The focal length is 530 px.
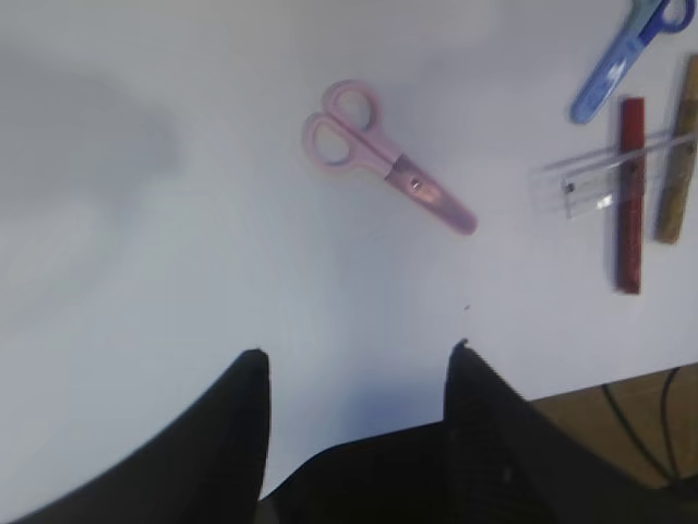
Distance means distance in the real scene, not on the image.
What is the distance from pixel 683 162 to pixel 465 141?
165 mm

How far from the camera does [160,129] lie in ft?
0.924

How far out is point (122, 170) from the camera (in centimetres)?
27.8

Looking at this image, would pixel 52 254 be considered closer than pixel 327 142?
Yes

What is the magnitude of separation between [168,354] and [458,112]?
0.220 meters

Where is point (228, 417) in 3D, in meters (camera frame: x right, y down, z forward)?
(-0.020, 0.028, 0.088)

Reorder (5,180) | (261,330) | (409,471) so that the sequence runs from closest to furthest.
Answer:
(5,180)
(261,330)
(409,471)

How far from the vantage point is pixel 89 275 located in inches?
10.95

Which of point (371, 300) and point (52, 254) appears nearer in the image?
point (52, 254)

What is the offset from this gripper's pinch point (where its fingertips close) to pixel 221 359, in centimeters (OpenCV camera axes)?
(-7.4, 3.3, 18.1)

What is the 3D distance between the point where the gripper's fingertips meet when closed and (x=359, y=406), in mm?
219

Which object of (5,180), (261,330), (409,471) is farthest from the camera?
(409,471)

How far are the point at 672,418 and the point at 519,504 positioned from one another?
1.327 ft

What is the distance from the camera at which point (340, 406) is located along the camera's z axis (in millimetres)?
325

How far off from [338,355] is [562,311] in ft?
0.520

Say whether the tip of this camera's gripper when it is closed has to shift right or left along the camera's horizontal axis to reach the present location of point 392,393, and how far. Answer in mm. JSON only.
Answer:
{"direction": "right", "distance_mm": 24}

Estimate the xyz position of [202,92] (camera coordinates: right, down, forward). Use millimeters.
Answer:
(-78, -81, 286)

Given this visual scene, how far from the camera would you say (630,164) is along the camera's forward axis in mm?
362

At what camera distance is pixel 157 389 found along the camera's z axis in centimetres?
29.2

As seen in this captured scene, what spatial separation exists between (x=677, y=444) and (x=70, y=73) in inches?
18.61

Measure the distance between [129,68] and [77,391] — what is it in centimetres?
16.8

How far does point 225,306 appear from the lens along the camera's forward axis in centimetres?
29.9

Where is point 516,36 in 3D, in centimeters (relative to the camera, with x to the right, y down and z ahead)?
(10.4, -12.9, 33.7)

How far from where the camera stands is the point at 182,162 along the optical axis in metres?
0.286

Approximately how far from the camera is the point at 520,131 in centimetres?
34.4

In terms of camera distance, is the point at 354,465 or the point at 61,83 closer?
the point at 61,83

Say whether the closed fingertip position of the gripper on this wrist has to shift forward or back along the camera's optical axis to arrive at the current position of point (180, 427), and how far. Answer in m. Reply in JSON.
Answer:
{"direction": "back", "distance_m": 0.035}
